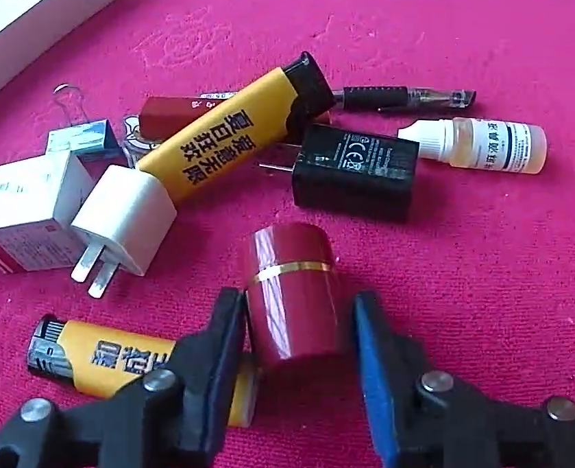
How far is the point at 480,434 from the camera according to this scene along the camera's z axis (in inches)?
2.52

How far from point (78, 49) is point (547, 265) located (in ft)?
0.98

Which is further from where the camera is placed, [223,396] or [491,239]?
[491,239]

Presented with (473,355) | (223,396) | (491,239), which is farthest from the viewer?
(491,239)

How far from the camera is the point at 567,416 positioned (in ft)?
0.21

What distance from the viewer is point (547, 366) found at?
115 mm

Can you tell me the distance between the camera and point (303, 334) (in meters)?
0.11

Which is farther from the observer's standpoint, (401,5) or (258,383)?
(401,5)

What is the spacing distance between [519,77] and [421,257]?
12.8cm

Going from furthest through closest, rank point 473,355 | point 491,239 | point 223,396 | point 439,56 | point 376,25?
point 376,25
point 439,56
point 491,239
point 473,355
point 223,396

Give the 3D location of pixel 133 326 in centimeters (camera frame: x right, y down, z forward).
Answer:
(-5.3, 3.3, 13.8)

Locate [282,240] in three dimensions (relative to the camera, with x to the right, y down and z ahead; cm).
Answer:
(-0.1, 0.2, 12.0)

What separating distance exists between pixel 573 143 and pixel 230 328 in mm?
173

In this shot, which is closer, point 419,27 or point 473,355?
point 473,355

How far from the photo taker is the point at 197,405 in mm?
78

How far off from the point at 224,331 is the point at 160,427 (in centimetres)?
3.2

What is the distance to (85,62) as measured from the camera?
0.23 meters

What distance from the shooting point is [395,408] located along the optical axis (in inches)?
2.98

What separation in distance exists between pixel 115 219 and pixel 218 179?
2.02 inches

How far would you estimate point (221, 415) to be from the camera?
0.268ft

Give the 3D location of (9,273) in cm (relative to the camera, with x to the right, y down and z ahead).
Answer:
(-11.9, 2.0, 15.2)

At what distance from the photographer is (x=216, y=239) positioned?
6.09 inches

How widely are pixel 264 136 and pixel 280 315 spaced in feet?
0.23
